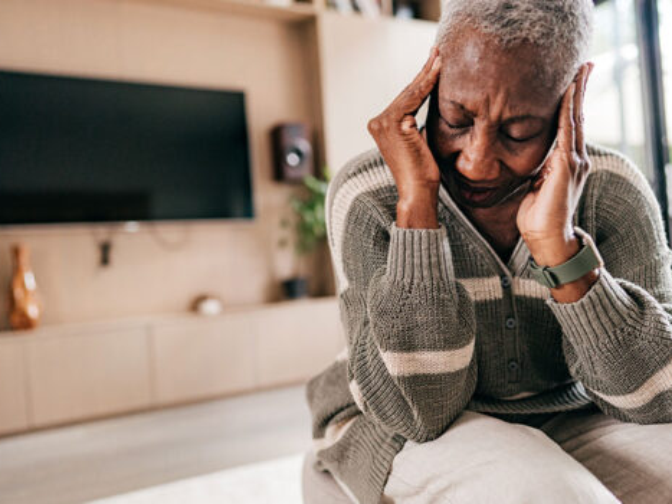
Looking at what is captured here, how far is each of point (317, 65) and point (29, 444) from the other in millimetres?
2437

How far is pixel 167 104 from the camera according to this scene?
333cm

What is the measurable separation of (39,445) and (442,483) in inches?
92.5

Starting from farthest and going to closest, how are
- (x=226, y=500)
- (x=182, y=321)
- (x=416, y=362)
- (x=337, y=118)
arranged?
1. (x=337, y=118)
2. (x=182, y=321)
3. (x=226, y=500)
4. (x=416, y=362)

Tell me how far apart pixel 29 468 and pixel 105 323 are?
0.92m

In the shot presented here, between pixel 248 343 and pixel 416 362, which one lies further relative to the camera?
pixel 248 343

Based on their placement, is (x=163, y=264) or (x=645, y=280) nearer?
(x=645, y=280)

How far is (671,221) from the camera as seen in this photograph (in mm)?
3132

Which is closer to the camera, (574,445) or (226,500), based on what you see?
(574,445)

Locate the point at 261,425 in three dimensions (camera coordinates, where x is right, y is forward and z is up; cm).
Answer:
(-30, 258, -70)

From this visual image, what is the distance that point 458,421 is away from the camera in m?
0.81

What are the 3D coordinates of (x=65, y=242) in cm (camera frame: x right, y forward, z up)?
(-133, 320, 5)

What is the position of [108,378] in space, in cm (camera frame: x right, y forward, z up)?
(-102, 291, -57)

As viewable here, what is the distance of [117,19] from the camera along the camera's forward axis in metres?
3.32

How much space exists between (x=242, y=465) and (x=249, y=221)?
1.69 m

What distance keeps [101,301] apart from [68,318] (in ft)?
0.56

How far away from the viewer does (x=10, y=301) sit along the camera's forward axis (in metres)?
2.93

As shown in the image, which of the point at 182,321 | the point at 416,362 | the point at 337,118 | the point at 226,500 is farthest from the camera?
the point at 337,118

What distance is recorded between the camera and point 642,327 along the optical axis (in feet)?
2.52

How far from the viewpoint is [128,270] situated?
3.34 m

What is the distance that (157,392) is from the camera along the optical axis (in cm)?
301

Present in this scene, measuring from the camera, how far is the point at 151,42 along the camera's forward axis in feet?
11.2

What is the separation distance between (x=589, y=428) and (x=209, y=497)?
1.21m
